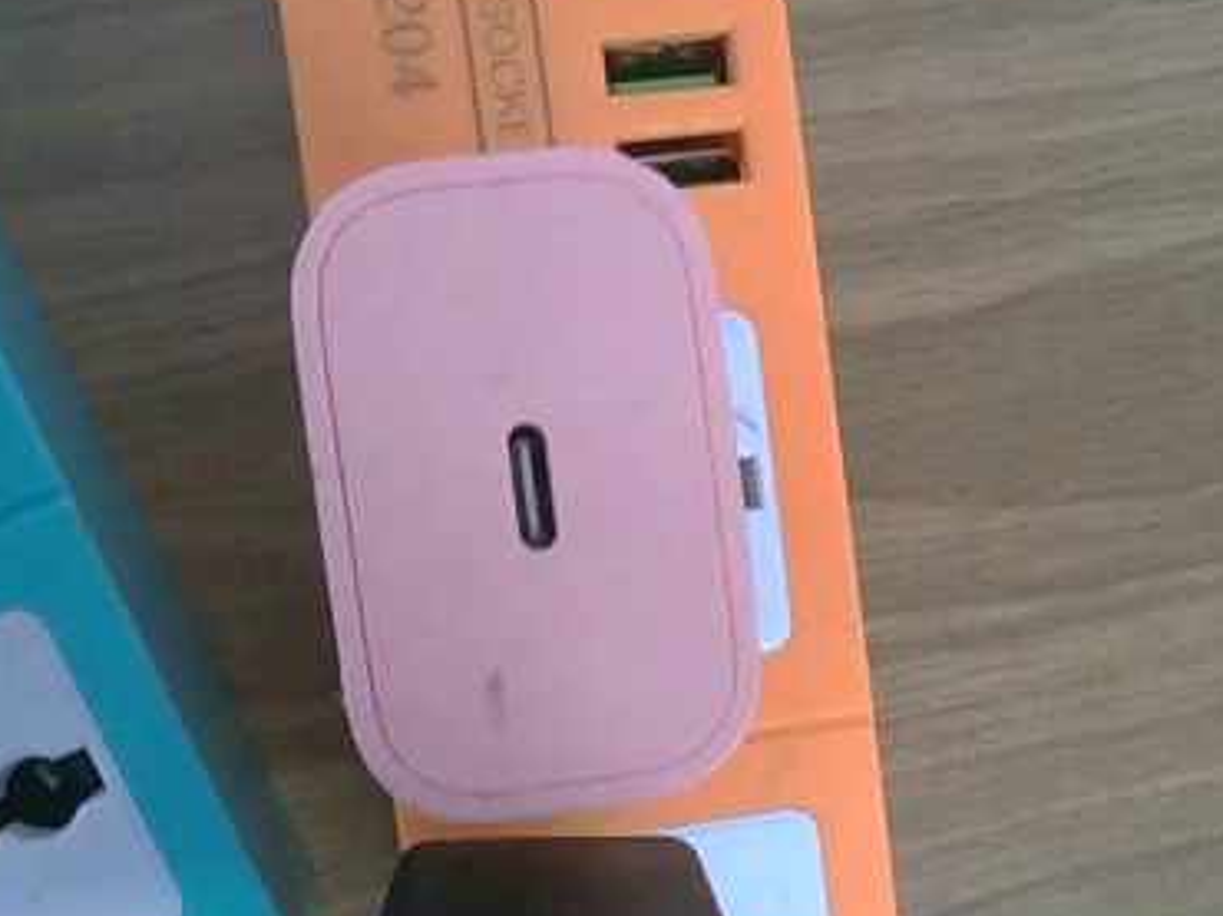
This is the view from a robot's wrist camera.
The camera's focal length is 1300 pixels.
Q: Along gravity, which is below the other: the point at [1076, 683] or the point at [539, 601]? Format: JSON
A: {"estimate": "point at [1076, 683]"}
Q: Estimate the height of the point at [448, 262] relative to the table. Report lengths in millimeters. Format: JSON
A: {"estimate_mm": 72}
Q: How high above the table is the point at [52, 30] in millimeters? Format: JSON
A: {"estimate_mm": 0}
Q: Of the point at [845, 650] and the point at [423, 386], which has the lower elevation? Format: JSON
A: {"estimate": "point at [845, 650]"}
